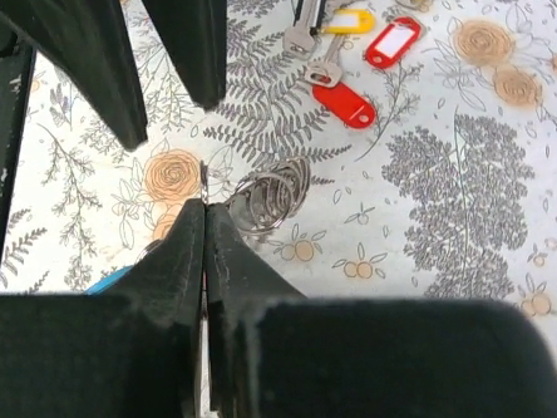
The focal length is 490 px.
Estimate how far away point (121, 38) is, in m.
0.115
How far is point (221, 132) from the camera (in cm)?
34.0
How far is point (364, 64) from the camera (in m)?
0.349
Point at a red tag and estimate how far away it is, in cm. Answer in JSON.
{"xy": [345, 103], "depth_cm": 33.5}
